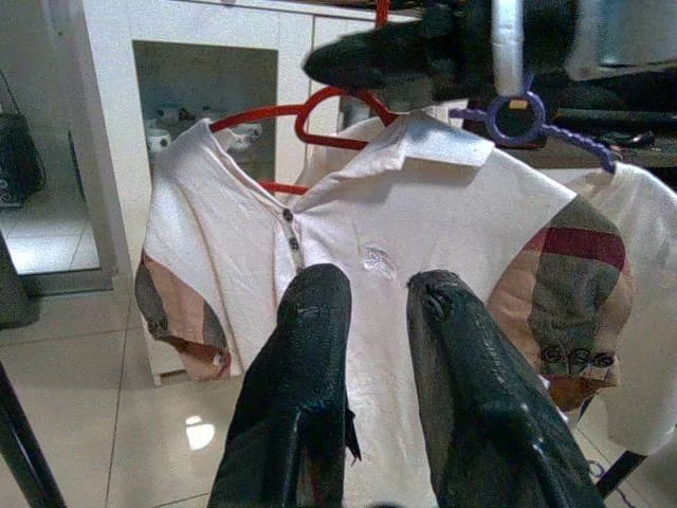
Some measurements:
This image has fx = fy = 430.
Distance of the surface at (492, 344) from the lens?
(A) 145 millimeters (B) 213 millimeters (C) 99 millimeters (D) 68 millimeters
Answer:
(D) 68 millimeters
How much distance separates the camera from the surface at (270, 265)?
(A) 353 millimeters (B) 709 millimeters (C) 87 millimeters (D) 176 millimeters
Answer:
(A) 353 millimeters
What is the distance between the camera and the surface at (329, 364)?
(A) 67 millimeters (B) 139 millimeters
Answer:
(A) 67 millimeters
The surface at (494, 49) is how far from the surface at (270, 265)?
(A) 60 millimeters (B) 228 millimeters (C) 117 millimeters (D) 31 millimeters
Answer:
(B) 228 millimeters
What's the additional depth of the surface at (494, 49) compared with the surface at (337, 473)?
(A) 214 millimeters (B) 127 millimeters
Answer:
(B) 127 millimeters
Distance of the surface at (329, 364) relative to the surface at (439, 128)?
(A) 145 millimeters (B) 53 millimeters (C) 239 millimeters (D) 88 millimeters
Answer:
(C) 239 millimeters
Tell me how far it is between the surface at (174, 388) and the surface at (337, 473).
(A) 1092 millimeters (B) 534 millimeters
Answer:
(A) 1092 millimeters
